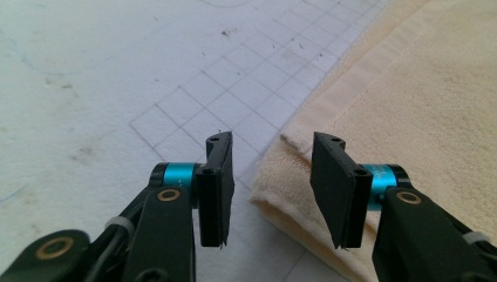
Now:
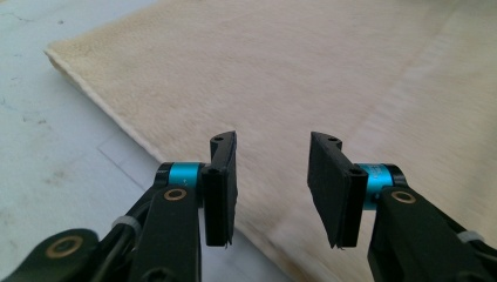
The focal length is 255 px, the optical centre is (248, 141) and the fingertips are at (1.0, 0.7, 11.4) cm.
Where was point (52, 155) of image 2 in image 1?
[78, 127]
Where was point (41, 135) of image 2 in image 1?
[66, 102]
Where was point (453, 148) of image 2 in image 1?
out of view
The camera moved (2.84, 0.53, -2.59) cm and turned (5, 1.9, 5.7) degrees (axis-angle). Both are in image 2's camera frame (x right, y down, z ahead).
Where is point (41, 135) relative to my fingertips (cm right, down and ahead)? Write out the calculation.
Match in image 1: (66, 102)
Lens distortion: small, but there's too little parallax to triangulate reliably
Estimated depth ≈ 18.0 cm
Right of the camera ≈ -14.8 cm
Down from the camera ≈ -0.4 cm
From the fingertips = (right, down, depth) − fingertips = (-14.8, -0.4, 18.0) − (1.0, 0.7, 11.4) = (-15.8, -1.1, 6.6) cm
Would closing now pinch that exact spot? no
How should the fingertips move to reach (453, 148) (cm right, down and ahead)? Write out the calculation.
Match in image 1: out of view, so can't triangulate
Estimated depth ≈ 17.6 cm
Right of the camera ≈ 14.3 cm
Down from the camera ≈ 0.5 cm
From the fingertips = (right, down, depth) − fingertips = (14.3, 0.5, 17.6) − (1.0, 0.7, 11.4) = (13.3, -0.2, 6.2) cm
Would closing now pinch that exact spot? no
